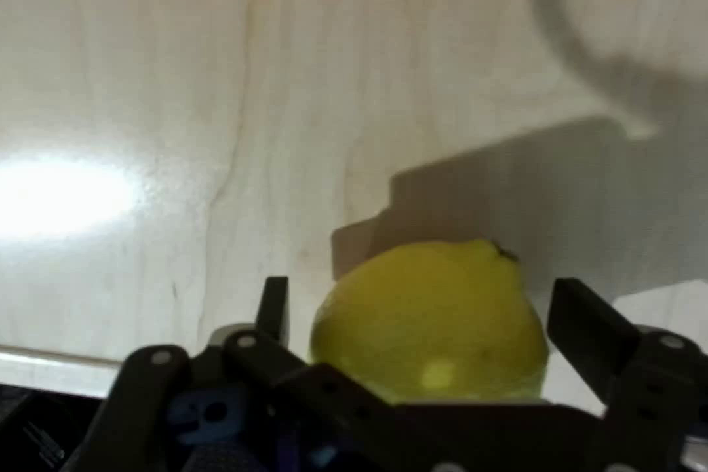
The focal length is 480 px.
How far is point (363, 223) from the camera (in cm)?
16.7
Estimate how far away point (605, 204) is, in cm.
15.8
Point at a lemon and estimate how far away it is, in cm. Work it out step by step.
Pixel: (427, 330)
Opposite edges: (315, 324), (537, 318)
Apparent span = sqrt((537 - 315)^2 + (324 - 318)^2) = 222 px
Real span: about 6.5 cm
Depth = focal length * real span / apparent span = 480 * 6.5 / 222 = 14.1 cm
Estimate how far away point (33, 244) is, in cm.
18.1
